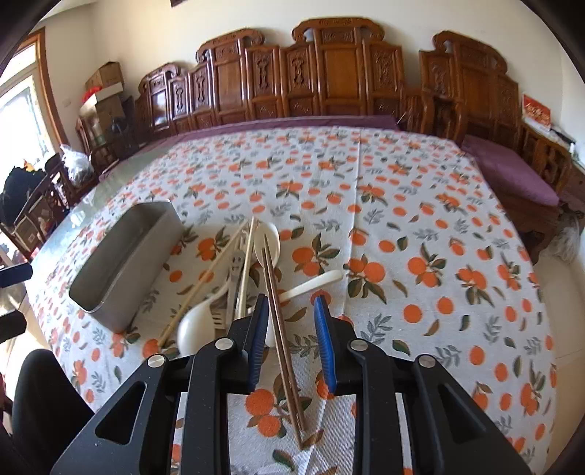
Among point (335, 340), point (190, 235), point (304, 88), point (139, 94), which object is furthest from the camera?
point (139, 94)

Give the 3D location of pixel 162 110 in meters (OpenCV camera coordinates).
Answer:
(-1.043, -1.105, 1.362)

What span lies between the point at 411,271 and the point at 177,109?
184.3 centimetres

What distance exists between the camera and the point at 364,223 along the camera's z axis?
29.2 centimetres

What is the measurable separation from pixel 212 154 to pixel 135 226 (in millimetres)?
332

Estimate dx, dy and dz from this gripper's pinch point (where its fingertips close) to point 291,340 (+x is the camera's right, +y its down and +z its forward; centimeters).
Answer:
(-0.1, 5.1, 6.8)

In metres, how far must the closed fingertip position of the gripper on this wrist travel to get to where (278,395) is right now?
0.10

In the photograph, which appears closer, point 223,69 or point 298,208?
point 298,208

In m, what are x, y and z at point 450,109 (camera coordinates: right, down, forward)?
(0.585, -0.505, 0.556)

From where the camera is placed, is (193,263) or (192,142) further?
(192,142)

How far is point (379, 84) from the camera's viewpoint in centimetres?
91.5

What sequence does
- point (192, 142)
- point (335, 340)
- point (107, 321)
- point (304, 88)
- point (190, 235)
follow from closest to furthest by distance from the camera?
point (335, 340) < point (107, 321) < point (190, 235) < point (192, 142) < point (304, 88)

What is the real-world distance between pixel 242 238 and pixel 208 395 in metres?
0.26

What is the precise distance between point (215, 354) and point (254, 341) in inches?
0.71

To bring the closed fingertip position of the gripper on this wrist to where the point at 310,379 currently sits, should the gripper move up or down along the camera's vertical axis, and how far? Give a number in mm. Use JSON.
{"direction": "down", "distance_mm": 77}

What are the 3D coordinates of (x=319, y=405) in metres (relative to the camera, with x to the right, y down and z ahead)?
(0.023, 0.130, 0.150)

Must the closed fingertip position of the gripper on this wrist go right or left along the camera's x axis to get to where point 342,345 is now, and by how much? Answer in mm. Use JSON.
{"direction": "right", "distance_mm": 18}

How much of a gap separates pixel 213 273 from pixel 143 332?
0.12 m

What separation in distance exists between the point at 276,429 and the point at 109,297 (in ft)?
0.73

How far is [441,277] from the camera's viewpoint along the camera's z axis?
21.5 cm

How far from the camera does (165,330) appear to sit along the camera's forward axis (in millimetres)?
215

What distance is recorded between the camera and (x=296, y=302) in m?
0.23

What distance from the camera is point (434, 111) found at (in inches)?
20.10

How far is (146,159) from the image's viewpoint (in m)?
0.73

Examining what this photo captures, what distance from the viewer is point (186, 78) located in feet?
3.83

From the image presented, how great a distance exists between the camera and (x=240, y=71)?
1.08 meters

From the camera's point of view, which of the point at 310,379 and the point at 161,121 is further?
the point at 161,121
